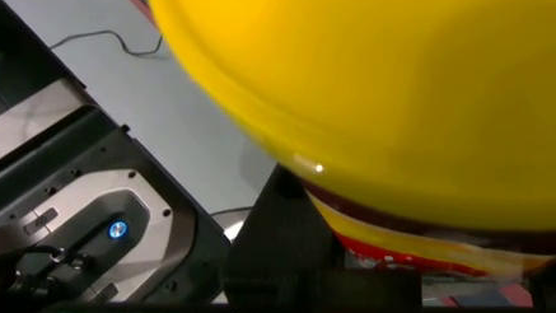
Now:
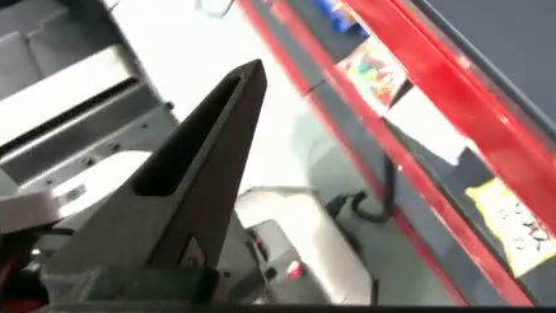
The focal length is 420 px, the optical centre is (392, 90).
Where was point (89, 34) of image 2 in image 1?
[31, 72]
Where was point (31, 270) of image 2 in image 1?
[15, 289]
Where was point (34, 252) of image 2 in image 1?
[17, 272]
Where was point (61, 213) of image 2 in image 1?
[34, 238]
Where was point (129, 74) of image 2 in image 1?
[81, 103]
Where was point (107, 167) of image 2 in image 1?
[73, 190]
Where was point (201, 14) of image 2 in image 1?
[131, 54]
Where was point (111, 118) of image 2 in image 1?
[69, 147]
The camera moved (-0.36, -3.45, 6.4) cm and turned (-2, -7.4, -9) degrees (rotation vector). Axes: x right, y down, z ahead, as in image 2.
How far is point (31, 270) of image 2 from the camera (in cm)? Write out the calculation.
In image 1: (15, 289)
Lens distortion: small
With the camera's turn undone = (15, 289) rotated by (2, 7.4, 9) degrees = (85, 202)
Shift in y = 202 - 270 = -68 px
Pixels from centre = 202 - 90 = 112 px
Depth = (focal length * move down - pixels from centre * move ahead) / shift = (420 * (-3.45) - 112 * 6.4) / (-68) = (-1449 - 716.8) / (-68) = -2165.8 / (-68) = 31.9 cm
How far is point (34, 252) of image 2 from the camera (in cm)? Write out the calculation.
In image 1: (17, 272)
Lens distortion: small
With the camera's turn undone = (17, 272) rotated by (2, 7.4, 9) degrees = (89, 188)
Shift in y = 188 - 252 = -64 px
Pixels from centre = 188 - 90 = 98 px
Depth = (focal length * move down - pixels from centre * move ahead) / shift = (420 * (-3.45) - 98 * 6.4) / (-64) = (-1449 - 627.2) / (-64) = -2076.2 / (-64) = 32.4 cm
